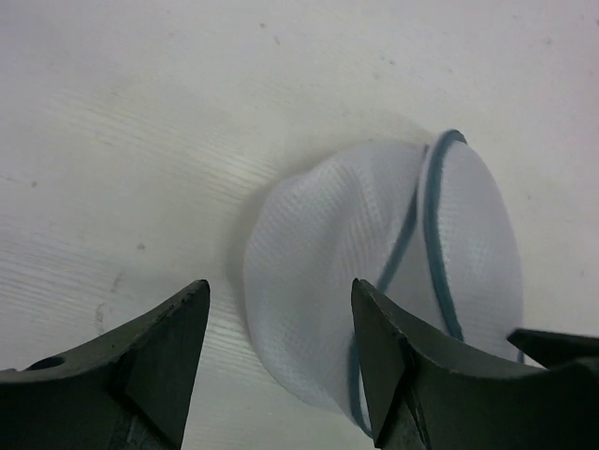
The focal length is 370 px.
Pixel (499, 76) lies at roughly 294 mm from the camera.
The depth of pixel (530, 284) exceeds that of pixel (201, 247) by 99 mm.
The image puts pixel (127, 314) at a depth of 205 mm.
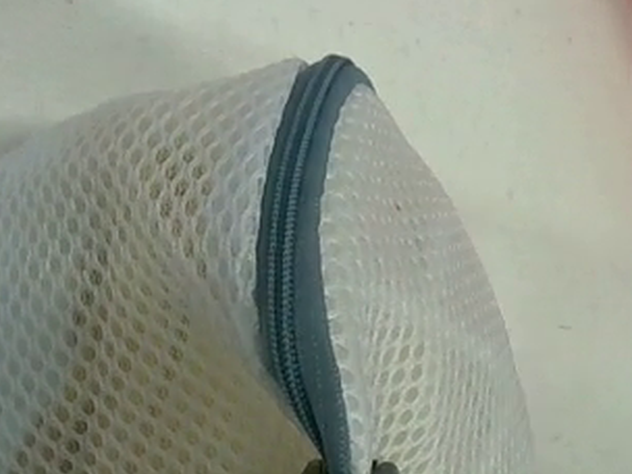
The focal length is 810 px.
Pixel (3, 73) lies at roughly 237 mm from the camera.
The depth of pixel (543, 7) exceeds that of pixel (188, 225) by 247 mm.
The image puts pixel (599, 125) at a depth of 427 mm.
